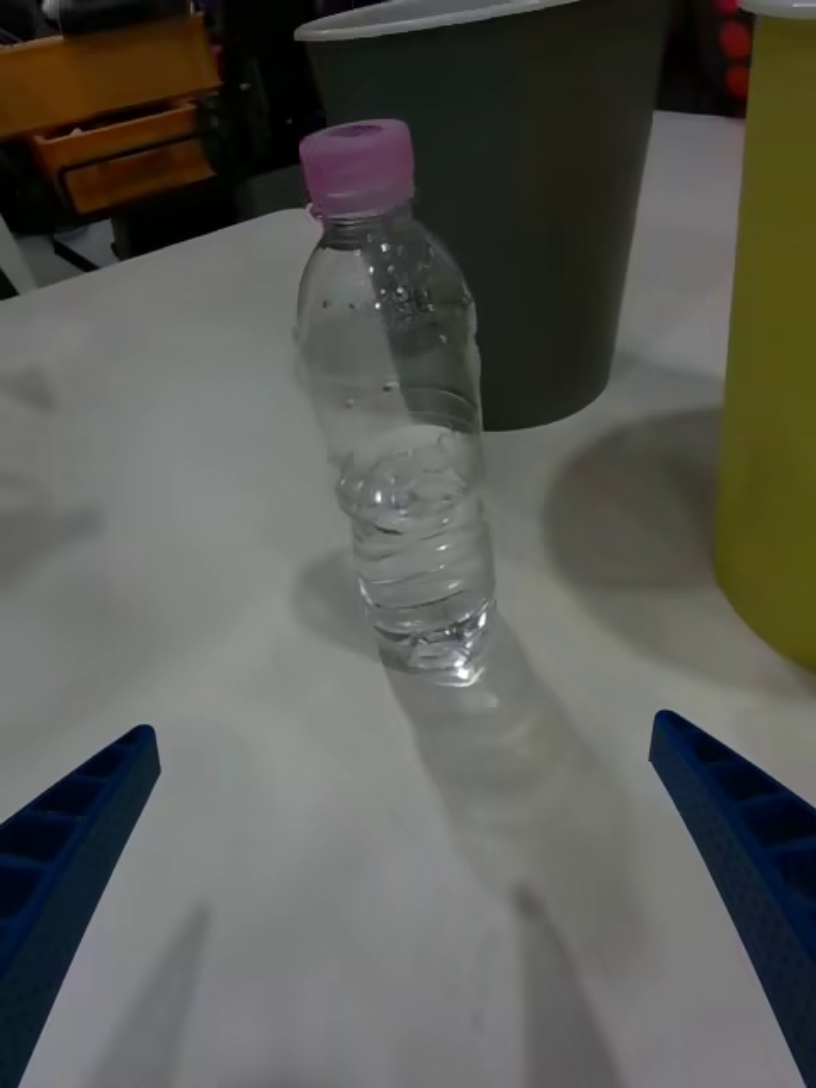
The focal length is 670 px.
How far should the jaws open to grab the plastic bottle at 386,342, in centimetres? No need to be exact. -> 6 cm
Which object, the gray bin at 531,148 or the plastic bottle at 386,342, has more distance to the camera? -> the gray bin
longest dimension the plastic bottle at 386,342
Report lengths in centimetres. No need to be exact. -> 22 cm
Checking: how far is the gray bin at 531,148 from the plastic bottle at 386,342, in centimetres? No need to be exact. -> 19 cm
